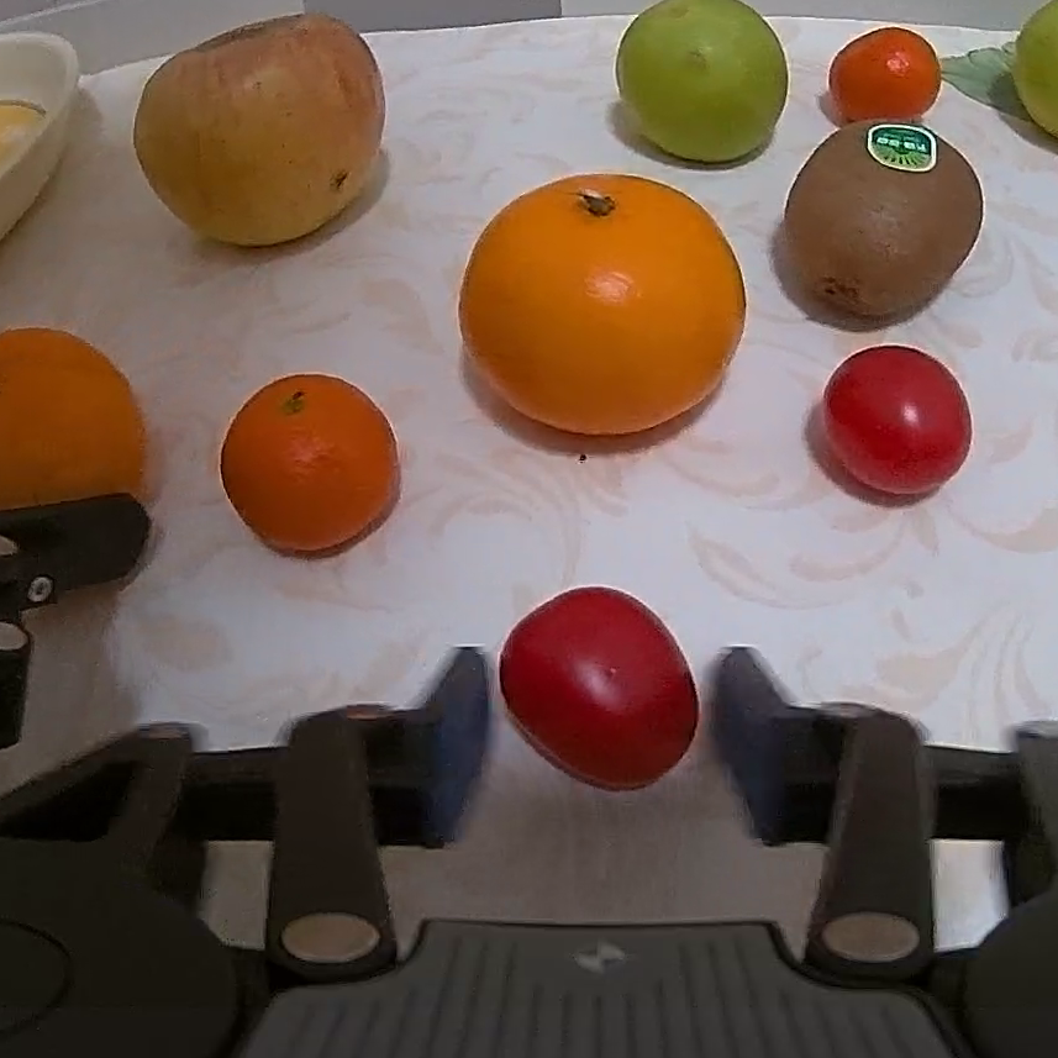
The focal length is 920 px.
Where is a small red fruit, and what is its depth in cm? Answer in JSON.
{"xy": [600, 694], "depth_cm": 13.1}
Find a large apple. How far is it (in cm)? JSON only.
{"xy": [258, 131], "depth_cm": 21.9}
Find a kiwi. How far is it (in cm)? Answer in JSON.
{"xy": [875, 226], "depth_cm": 21.1}
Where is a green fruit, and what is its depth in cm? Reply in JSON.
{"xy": [704, 75], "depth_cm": 25.1}
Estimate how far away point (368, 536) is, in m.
0.195
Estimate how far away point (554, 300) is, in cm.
18.0
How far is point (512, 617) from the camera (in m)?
0.183
